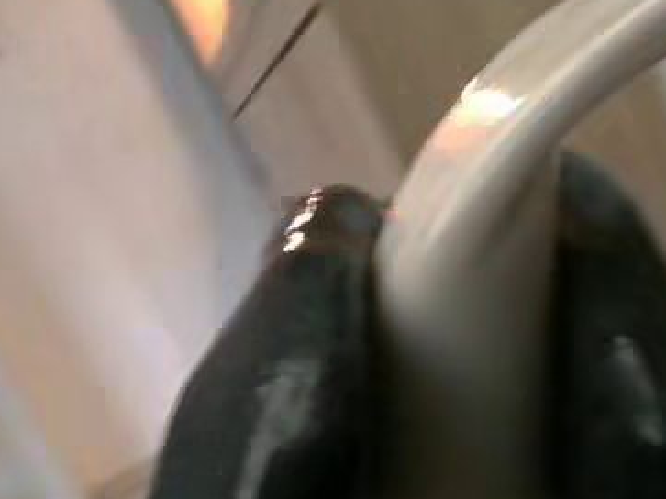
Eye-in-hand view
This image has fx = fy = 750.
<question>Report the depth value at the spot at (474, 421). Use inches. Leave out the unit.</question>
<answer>2.8</answer>
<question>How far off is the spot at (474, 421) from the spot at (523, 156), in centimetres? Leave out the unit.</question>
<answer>2.6</answer>
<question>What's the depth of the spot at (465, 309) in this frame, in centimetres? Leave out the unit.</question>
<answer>6.7</answer>
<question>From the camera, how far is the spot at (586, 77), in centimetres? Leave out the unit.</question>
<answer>6.2</answer>
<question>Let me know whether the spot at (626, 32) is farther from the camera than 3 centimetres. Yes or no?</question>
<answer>yes</answer>
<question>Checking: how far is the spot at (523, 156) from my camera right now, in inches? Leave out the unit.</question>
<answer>2.5</answer>
